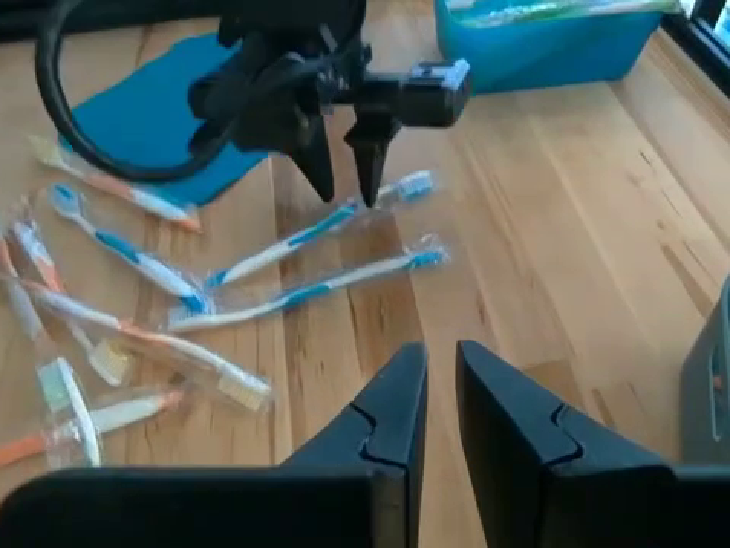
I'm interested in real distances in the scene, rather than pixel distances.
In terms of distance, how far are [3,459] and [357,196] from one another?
0.27 metres

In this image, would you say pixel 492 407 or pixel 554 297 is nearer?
pixel 492 407

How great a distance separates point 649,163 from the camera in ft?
1.25

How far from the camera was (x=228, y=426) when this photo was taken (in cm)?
29.1

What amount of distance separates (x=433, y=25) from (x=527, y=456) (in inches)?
21.22

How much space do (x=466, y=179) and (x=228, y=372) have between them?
22.5 cm

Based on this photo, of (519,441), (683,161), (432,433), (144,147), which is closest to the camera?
(519,441)

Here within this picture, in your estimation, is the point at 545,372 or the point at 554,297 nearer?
the point at 545,372

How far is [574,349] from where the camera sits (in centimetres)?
29.8

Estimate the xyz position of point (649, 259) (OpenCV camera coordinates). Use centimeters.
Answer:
(19.8, -1.0, 33.0)

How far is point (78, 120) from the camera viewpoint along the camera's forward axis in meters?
0.46

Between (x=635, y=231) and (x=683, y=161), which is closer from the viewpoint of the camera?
(x=635, y=231)

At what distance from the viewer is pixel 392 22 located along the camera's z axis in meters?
0.52

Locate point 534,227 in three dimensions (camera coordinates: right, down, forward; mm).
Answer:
(124, -34, 355)

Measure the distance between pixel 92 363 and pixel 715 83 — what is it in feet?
1.81

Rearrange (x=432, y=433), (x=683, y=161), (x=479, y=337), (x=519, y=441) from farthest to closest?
(x=683, y=161) → (x=479, y=337) → (x=432, y=433) → (x=519, y=441)

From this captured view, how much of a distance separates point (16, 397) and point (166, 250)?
0.13 metres

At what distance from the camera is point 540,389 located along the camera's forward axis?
7.8 cm

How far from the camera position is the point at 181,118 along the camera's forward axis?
45.4 cm

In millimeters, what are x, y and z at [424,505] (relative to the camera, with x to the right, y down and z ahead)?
(32, 121, 257)

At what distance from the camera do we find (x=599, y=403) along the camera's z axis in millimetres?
278

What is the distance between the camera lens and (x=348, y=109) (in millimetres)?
448

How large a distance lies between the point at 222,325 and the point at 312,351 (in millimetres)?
63
